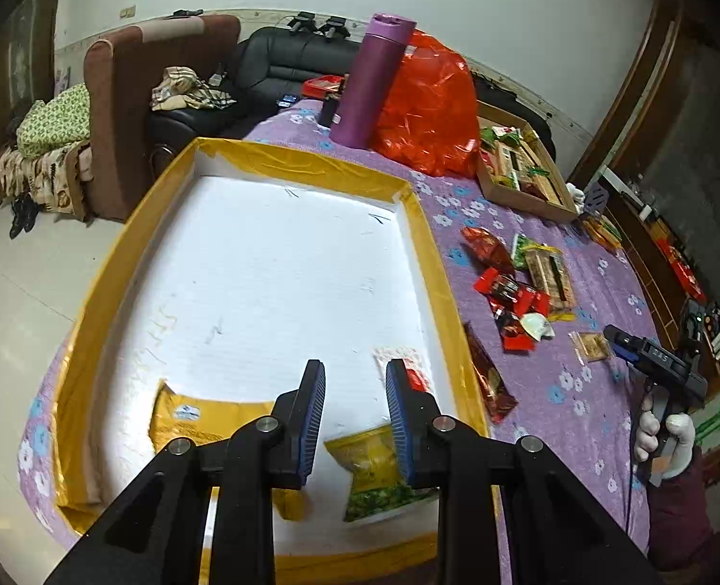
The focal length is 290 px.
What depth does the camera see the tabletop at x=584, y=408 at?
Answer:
228 millimetres
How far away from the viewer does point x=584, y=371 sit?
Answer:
263 millimetres
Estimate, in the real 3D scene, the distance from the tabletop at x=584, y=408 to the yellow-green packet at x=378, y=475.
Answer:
255 millimetres
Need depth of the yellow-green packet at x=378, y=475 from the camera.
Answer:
123 millimetres
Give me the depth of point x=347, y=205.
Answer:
297 millimetres
